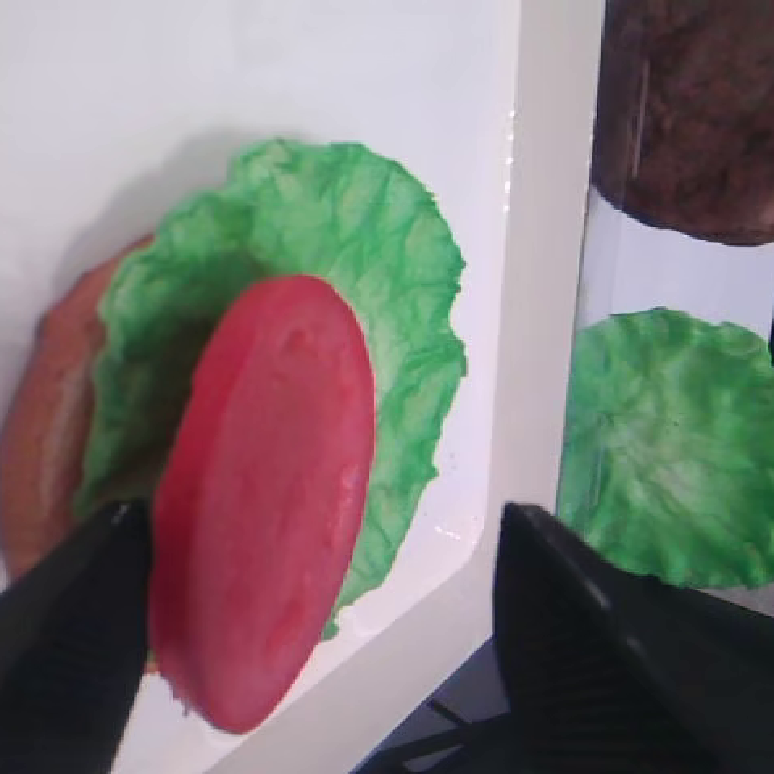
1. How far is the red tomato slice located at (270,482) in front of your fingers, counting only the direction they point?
Around 1.3 cm to go.
